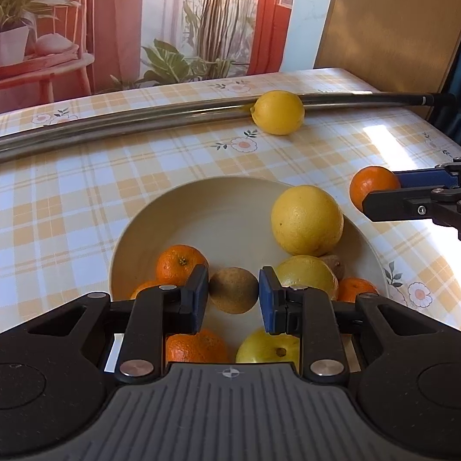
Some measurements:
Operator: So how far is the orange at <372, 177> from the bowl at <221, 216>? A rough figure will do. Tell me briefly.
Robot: Roughly 129 millimetres.
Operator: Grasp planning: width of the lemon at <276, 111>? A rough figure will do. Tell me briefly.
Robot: I'd estimate 62 millimetres.
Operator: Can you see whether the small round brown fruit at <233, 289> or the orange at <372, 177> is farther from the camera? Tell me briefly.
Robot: The orange is more distant.
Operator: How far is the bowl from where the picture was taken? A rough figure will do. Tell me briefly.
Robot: The bowl sits about 271 millimetres away.
